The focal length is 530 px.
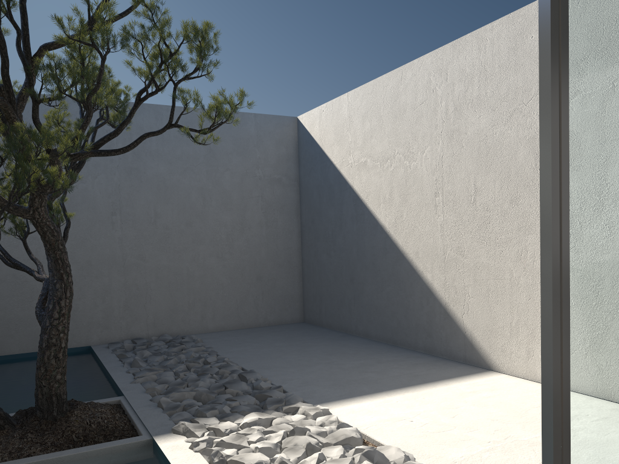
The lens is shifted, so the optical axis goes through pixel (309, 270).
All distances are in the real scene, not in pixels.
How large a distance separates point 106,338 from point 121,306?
40 centimetres

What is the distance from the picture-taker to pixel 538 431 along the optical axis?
297 centimetres

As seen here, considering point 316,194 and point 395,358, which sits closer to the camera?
point 395,358

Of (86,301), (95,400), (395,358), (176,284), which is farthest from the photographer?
(176,284)

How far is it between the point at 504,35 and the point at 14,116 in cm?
342

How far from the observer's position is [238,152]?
675 centimetres

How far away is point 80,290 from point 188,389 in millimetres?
2606

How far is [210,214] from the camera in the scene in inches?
260

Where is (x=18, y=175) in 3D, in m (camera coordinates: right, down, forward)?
(-1.30, -0.43, 2.40)

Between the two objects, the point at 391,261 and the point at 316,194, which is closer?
the point at 391,261

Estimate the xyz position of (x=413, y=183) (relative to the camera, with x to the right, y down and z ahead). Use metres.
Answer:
(0.99, -0.83, 5.09)

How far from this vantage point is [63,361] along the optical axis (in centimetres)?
313

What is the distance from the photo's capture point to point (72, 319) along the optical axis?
5.91m

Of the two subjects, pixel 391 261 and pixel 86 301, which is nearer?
pixel 391 261

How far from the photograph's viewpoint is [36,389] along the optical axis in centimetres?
312

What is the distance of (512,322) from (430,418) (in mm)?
1329

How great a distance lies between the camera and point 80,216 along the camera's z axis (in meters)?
5.92

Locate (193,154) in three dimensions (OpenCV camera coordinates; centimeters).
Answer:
(-141, -140, 648)

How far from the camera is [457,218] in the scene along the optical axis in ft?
15.1

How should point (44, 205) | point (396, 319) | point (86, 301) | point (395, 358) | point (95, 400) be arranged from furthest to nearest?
point (86, 301), point (396, 319), point (395, 358), point (95, 400), point (44, 205)

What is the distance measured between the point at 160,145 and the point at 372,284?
297 centimetres

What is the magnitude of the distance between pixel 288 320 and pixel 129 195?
256 cm

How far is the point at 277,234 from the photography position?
7.04 m
